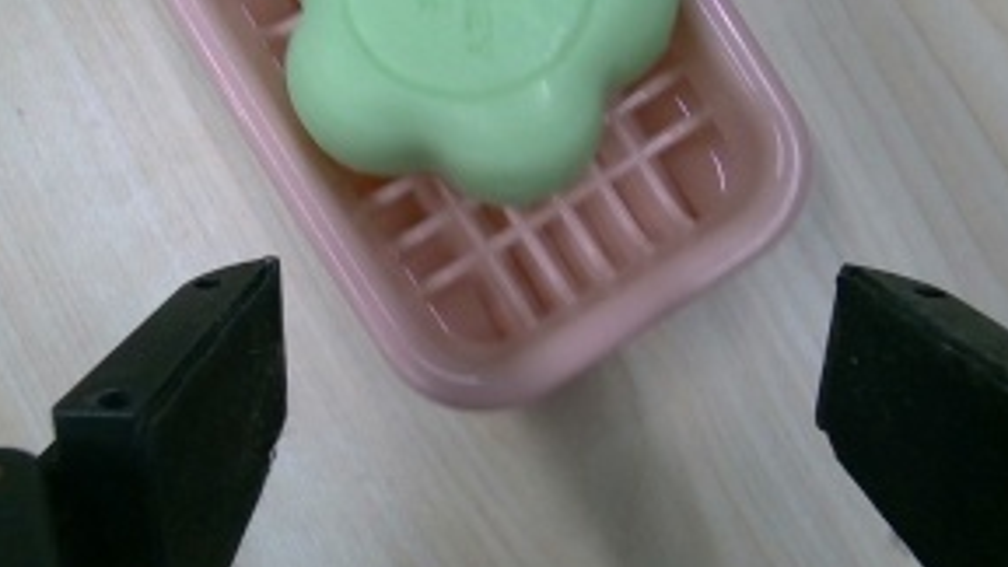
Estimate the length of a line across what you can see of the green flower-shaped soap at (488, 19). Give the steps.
True span ≈ 5.9 cm
Edge pixels: (299, 19), (677, 19)
Apparent span = 677 − 299 = 378 px
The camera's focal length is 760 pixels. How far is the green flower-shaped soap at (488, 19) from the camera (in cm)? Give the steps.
Depth = focal length × true span / apparent span = 760 × 5.9 / 378 = 11.9 cm
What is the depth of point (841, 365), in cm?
9.0
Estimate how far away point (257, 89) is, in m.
0.134
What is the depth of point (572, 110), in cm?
11.4
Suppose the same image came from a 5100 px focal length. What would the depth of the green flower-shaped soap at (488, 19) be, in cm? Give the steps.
Depth = focal length × true span / apparent span = 5100 × 5.9 / 378 = 79.6 cm
